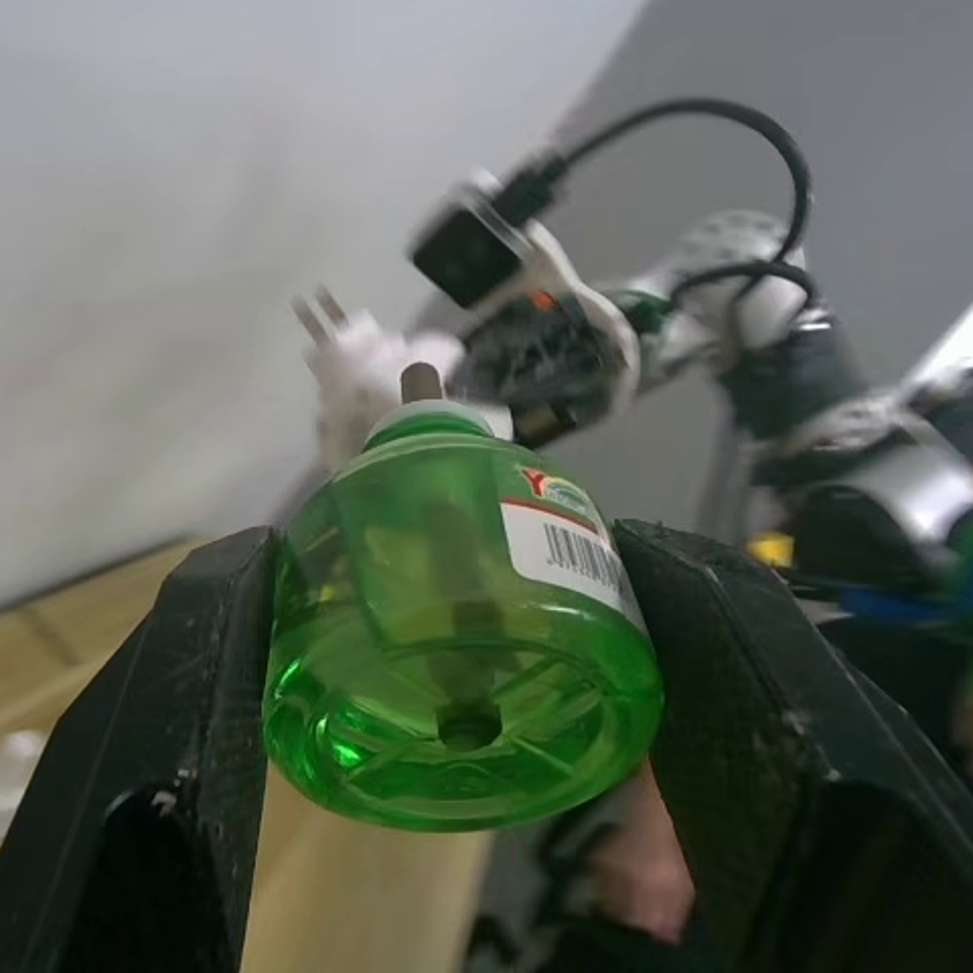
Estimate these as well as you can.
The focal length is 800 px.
Width across the green bottle at pixel x=465, y=680, please.
(A) 9.4cm
(B) 4.8cm
(B)
How far does the green bottle at pixel x=465, y=680 lie from the point of view of this shot?
(A) 7.9cm
(B) 4.2cm
(A)
